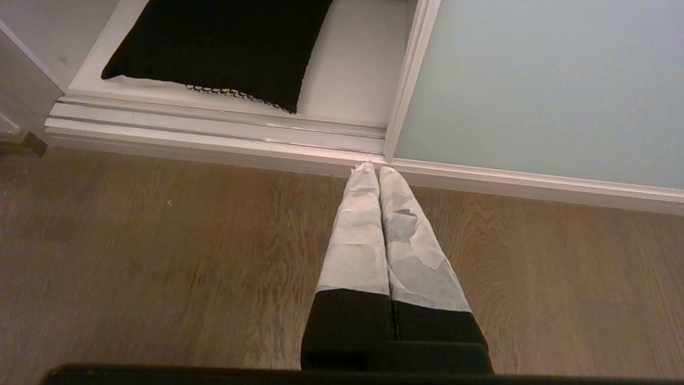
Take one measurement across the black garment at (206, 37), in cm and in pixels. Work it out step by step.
Actual span ≈ 39.6 cm
Opposite edges: (134, 24), (309, 56)
Span in the image = sqrt((309 - 134)^2 + (56 - 24)^2) = 178 px
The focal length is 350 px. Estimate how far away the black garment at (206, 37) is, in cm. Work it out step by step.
Distance from the camera = focal length * actual span / span in the image = 350 * 39.6 / 178 = 77.9 cm
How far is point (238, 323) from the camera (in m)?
0.65
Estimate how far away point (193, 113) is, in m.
0.77
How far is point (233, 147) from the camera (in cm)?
74.0
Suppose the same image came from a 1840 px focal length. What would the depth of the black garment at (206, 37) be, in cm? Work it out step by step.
Distance from the camera = focal length * actual span / span in the image = 1840 * 39.6 / 178 = 409.3 cm
